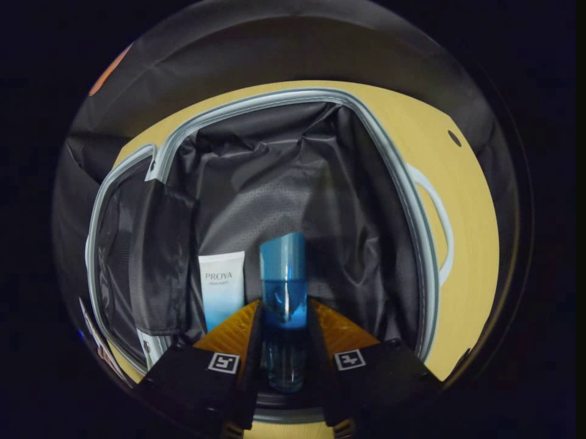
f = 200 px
1. Give an estimate of the distance between the point at <425, 161> and the point at <301, 97>. Report lengths in mm. Leave out the unit.
241
2. Report the depth value at the point at <293, 97>. Report lengths in mm. Leave out the unit.
212
3. What margin of depth does the point at <187, 111> have over the point at <425, 161>? Report lengths in mm. Leave out the unit.
60
4. I'd like the distance from the camera to the point at <181, 358>. Report lengths in mm. Leave out the unit.
56
5. If you measured from the camera, would the point at <301, 97> or the point at <250, 358> be closer?
point at <250, 358>
